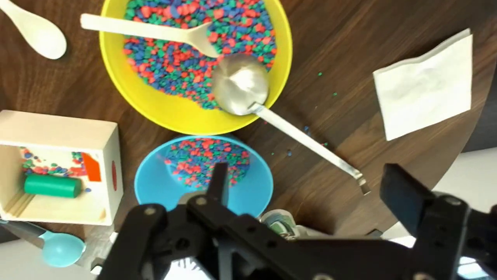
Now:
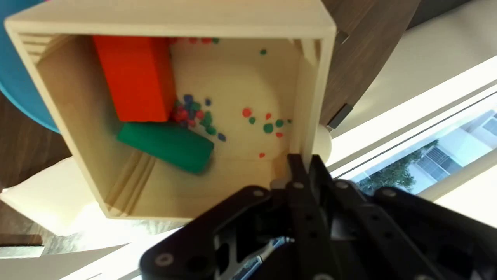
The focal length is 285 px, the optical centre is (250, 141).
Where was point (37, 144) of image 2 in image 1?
hidden
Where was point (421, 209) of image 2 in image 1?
on the gripper
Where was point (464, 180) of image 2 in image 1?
out of view
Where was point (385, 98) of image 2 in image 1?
hidden
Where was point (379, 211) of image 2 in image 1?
on the gripper
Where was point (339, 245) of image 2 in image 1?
on the gripper
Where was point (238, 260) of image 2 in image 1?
on the gripper
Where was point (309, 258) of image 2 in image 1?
on the gripper
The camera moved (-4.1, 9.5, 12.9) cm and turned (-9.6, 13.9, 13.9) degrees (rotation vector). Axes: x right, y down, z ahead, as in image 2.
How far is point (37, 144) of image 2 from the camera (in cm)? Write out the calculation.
Match in image 1: hidden, so can't triangulate
Estimated depth ≈ 30.6 cm
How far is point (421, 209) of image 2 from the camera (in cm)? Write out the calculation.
Match in image 1: it moves with the camera, so can't triangulate
Estimated depth ≈ 10.9 cm
